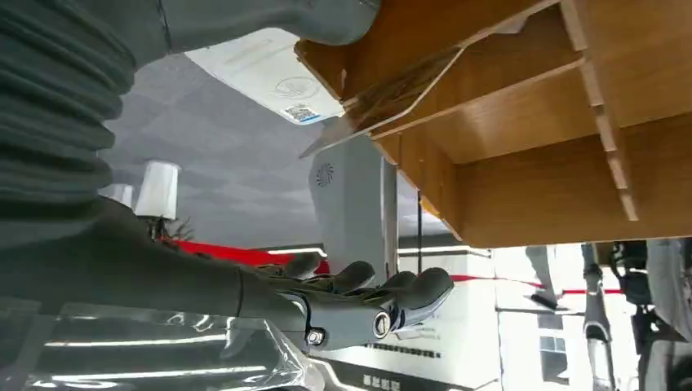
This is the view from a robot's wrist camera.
The spot at pixel (x=474, y=134) or the spot at pixel (x=605, y=208), which one's closer?
1: the spot at pixel (x=474, y=134)
2: the spot at pixel (x=605, y=208)
2: the spot at pixel (x=605, y=208)
Where along the depth axis is the spot at pixel (x=388, y=41), counting from the camera?
1: 15.6 centimetres
2: 7.4 centimetres
1: 15.6 centimetres
How far is the spot at pixel (x=388, y=41) away from the spot at pixel (x=577, y=152)?
1: 13.6 centimetres
2: 31.7 centimetres
3: 20.8 centimetres
1: 13.6 centimetres
If I'm looking through this camera, how far away is the spot at pixel (x=529, y=68)?
1: 31.7 centimetres
2: 13.4 centimetres
3: 20.6 centimetres
4: 8.7 centimetres
2: 13.4 centimetres
From the spot at pixel (x=514, y=41), how far is the spot at pixel (x=513, y=132)?
1: 8.6 centimetres
2: 4.4 centimetres
1: 8.6 centimetres
